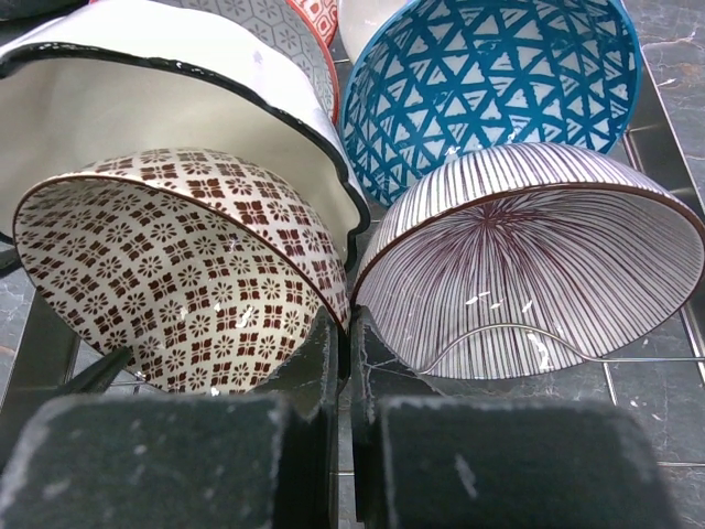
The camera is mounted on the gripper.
Prompt: What's the camera depth reading for the spot at (152, 45)? (in cm) Use a full sentence.
Response: The camera sees the spot at (152, 45) at a depth of 10.5 cm.

Prompt: What's the camera depth reading for the spot at (39, 261)? (in cm) Use a full sentence.
Response: The camera sees the spot at (39, 261) at a depth of 14.6 cm.

Prompt: What's the camera depth reading for the spot at (171, 187)? (in cm) Use a full sentence.
Response: The camera sees the spot at (171, 187) at a depth of 10.3 cm.

Prompt: What's the camera depth reading for the spot at (75, 75)? (in cm) Use a full sentence.
Response: The camera sees the spot at (75, 75) at a depth of 11.3 cm.

Prompt: What's the camera depth reading for the spot at (246, 225)? (in cm) Use a full sentence.
Response: The camera sees the spot at (246, 225) at a depth of 10.6 cm.

Prompt: What's the camera depth reading for the spot at (629, 203)? (in cm) Use a full sentence.
Response: The camera sees the spot at (629, 203) at a depth of 14.4 cm.

